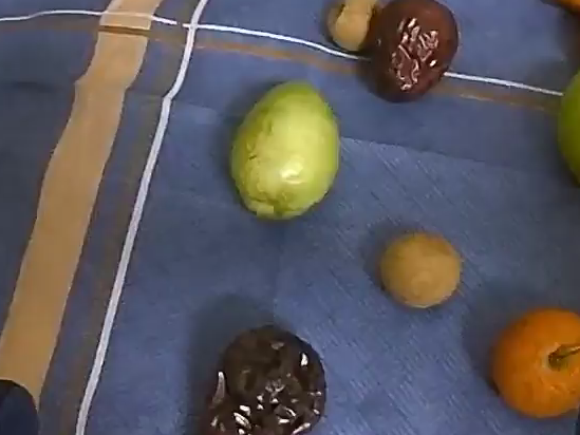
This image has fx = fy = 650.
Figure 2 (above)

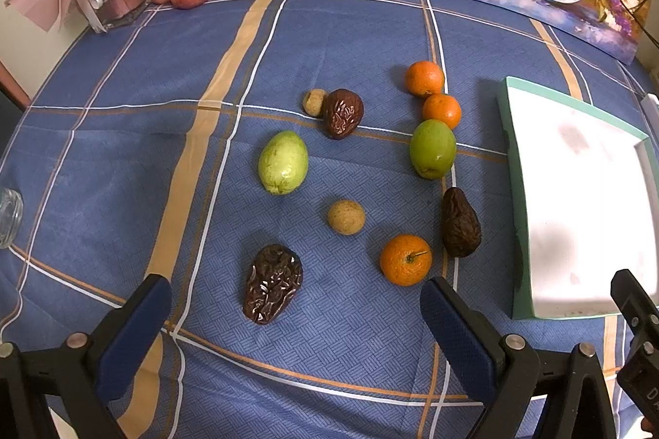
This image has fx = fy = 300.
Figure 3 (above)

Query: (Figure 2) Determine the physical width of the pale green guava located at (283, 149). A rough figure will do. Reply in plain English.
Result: The pale green guava located at (283, 149) has a width of 4 cm.
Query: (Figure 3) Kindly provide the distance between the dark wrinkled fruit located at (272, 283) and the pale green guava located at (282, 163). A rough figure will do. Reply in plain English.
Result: The vector from the dark wrinkled fruit located at (272, 283) to the pale green guava located at (282, 163) has a length of 9 cm.
